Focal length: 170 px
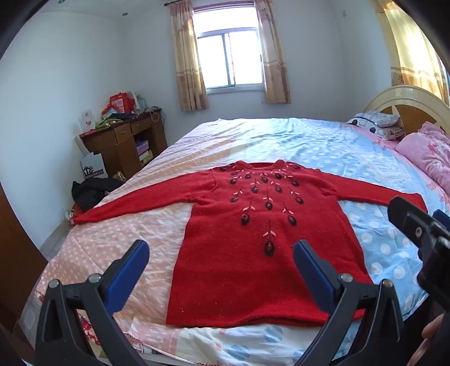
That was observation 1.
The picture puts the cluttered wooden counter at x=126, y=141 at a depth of 1.591 m.
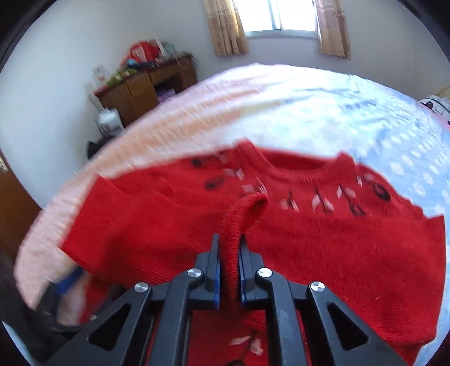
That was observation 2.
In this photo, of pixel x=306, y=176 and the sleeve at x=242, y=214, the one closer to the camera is the sleeve at x=242, y=214.
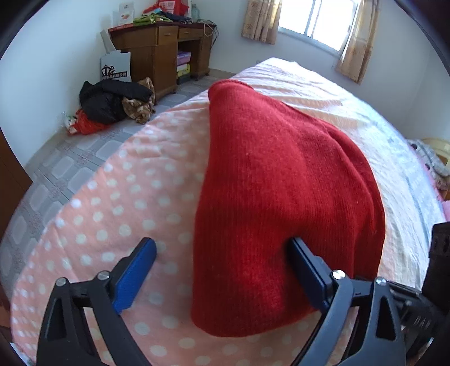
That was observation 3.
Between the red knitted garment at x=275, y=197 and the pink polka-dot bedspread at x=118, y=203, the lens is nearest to the red knitted garment.
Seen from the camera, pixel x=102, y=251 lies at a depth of 0.093 m.
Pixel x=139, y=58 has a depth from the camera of 0.961 m.
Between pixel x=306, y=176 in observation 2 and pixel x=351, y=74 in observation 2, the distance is 1.928 m.
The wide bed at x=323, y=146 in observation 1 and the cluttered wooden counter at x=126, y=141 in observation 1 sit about 1.765 m from each other.
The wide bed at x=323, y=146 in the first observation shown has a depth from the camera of 0.691 m.
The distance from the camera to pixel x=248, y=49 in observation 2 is 1.395 m.
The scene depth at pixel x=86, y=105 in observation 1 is 1.402 m.
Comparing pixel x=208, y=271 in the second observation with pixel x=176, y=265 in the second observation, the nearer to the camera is pixel x=208, y=271 in the second observation.
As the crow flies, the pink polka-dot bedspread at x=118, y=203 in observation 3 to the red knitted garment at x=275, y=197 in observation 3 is 0.113 m.
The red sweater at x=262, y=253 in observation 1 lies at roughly 0.279 m from the camera.
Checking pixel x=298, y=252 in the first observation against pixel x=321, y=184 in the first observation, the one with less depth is pixel x=298, y=252 in the first observation.
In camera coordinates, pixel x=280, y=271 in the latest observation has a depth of 0.083 m.
